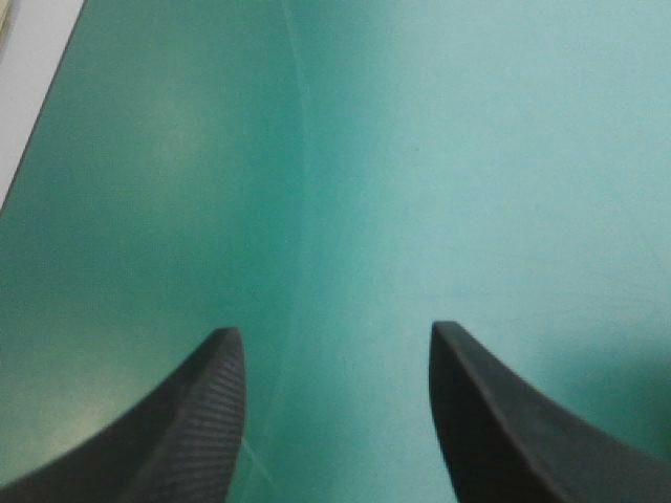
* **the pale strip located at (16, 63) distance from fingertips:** 14.8 in.
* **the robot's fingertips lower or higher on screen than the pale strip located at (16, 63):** Lower.
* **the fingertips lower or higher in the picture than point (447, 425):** Higher.
